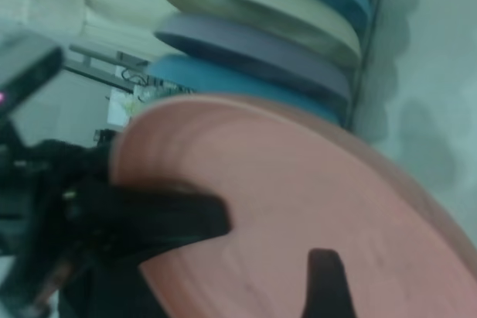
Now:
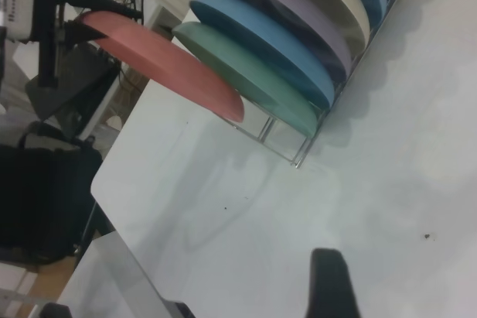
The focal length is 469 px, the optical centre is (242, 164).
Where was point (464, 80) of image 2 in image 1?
out of view
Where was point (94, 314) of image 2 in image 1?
out of view
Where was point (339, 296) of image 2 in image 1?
on the gripper
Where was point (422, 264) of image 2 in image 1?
out of view
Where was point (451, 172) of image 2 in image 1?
out of view
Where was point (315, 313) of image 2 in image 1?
on the gripper
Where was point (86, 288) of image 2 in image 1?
out of view
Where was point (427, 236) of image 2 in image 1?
out of view
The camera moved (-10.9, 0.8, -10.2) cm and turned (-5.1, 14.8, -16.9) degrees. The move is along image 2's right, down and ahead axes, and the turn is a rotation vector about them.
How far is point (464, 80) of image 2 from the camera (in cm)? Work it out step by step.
Same point in image 1: out of view, so can't triangulate
Depth ~ 46.2 cm
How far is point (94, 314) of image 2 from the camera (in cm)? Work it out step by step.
Same point in image 1: out of view, so can't triangulate
Depth ~ 142.5 cm
